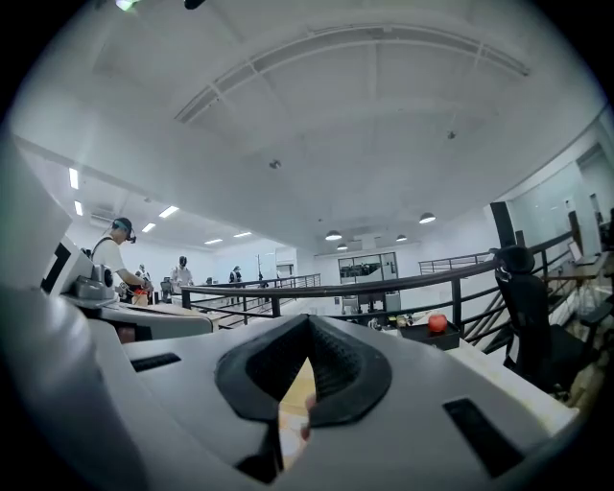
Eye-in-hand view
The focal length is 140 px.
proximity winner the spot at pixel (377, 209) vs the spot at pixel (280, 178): The spot at pixel (280, 178).
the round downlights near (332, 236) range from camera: 4.59 m.
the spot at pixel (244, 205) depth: 3.16 m.
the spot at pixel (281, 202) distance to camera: 4.07 m.
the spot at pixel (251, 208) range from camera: 3.35 m.
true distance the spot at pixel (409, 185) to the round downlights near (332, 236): 2.85 m.
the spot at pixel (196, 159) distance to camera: 1.97 m.
